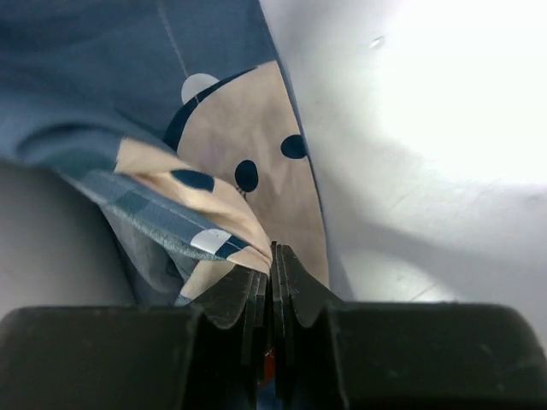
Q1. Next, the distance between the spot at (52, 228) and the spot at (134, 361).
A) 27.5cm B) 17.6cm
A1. B)

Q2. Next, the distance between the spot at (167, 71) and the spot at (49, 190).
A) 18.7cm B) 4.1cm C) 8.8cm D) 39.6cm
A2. C)

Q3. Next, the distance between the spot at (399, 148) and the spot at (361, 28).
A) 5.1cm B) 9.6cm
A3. A)

